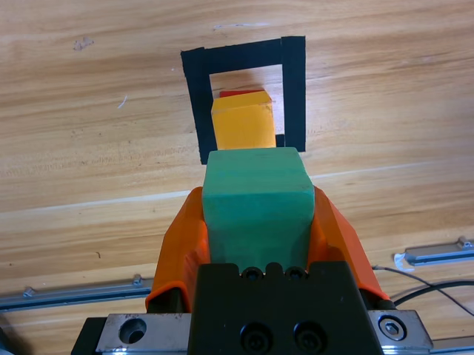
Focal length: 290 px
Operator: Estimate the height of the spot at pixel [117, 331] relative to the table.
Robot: 210 mm.
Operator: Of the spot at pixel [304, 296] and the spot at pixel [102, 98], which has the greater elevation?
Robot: The spot at pixel [304, 296].
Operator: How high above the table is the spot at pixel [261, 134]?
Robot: 79 mm.
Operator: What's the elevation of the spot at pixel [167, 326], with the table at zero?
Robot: 210 mm.
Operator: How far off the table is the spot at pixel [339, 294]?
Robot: 210 mm.
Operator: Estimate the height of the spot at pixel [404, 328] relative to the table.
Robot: 214 mm.
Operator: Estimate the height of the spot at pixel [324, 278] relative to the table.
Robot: 205 mm.
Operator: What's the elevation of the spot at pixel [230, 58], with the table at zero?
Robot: 0 mm.
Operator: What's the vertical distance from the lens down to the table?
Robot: 261 mm.
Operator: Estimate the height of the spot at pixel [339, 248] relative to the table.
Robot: 186 mm.
